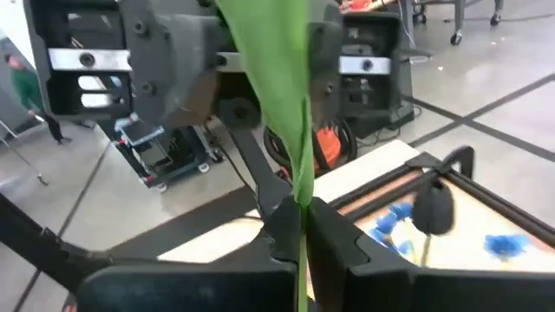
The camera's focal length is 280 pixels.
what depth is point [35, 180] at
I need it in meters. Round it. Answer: approx. 4.07 m
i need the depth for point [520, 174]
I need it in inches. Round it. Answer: approx. 61 in
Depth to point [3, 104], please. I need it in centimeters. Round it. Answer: approx. 447 cm
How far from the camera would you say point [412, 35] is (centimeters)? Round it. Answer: approx. 347 cm
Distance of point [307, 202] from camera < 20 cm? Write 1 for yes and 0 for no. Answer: 1
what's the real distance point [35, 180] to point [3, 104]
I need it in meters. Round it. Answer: approx. 1.52 m
